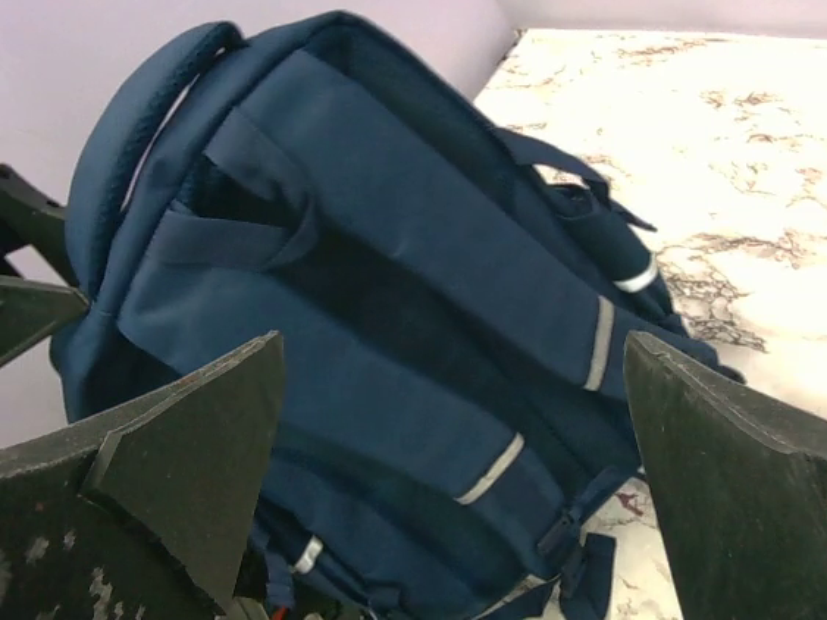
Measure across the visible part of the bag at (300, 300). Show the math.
Real size ≈ 38.5 cm
Edge pixels: (81, 158), (606, 499)
Size in the image = √((606 − 81)² + (499 − 158)²) = 626 px
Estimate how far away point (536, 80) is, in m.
0.828
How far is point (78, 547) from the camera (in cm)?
7.2
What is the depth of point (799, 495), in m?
0.067
